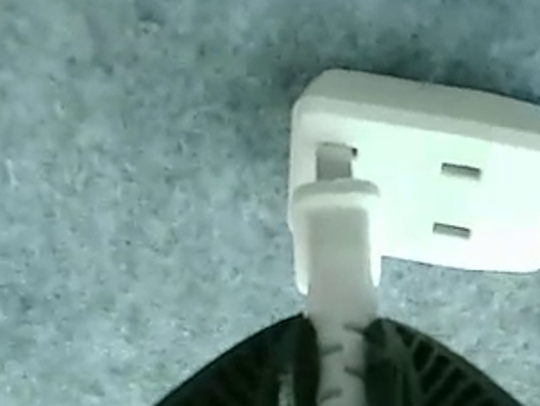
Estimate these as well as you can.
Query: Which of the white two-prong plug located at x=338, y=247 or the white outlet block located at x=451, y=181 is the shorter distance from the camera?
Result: the white two-prong plug
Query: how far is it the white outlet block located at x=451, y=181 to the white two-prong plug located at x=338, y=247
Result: around 0.034 m
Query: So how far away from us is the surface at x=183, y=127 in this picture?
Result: around 0.171 m
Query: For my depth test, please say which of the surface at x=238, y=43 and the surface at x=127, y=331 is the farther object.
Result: the surface at x=127, y=331
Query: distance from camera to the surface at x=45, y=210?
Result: around 0.191 m
